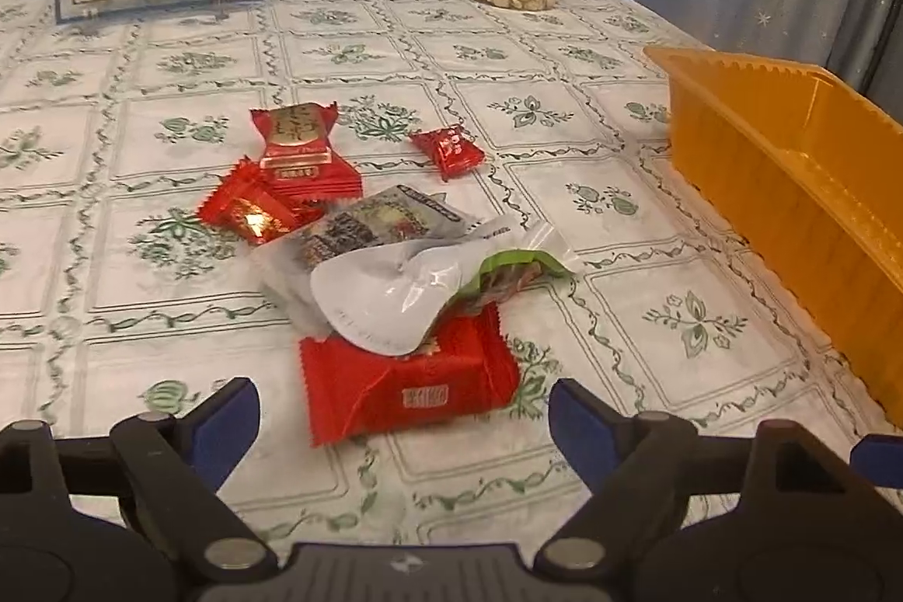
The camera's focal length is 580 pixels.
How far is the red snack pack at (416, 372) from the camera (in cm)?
17.7
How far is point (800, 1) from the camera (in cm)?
96.5
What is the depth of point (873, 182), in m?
0.317
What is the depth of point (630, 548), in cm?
6.1
